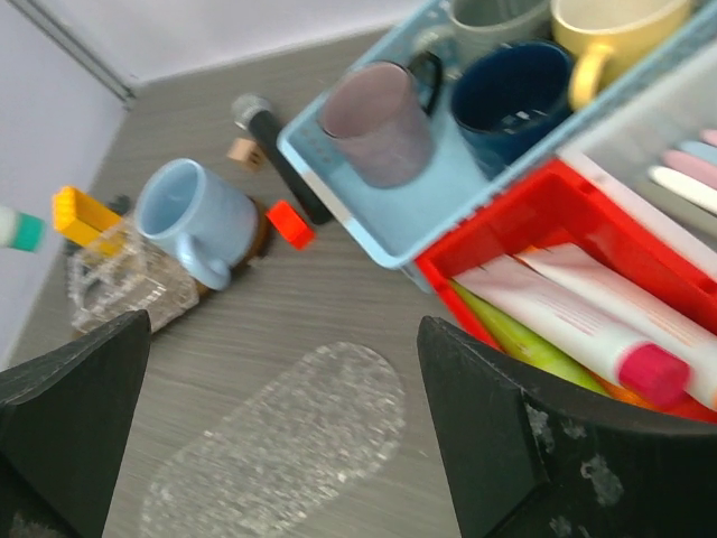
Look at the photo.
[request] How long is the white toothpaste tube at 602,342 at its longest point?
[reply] Around 6.2 inches long.
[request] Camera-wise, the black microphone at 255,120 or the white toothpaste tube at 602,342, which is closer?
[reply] Looks like the white toothpaste tube.
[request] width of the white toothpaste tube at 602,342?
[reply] I'd put it at 1.2 inches.
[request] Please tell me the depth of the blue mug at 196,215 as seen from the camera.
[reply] 18.2 inches from the camera.
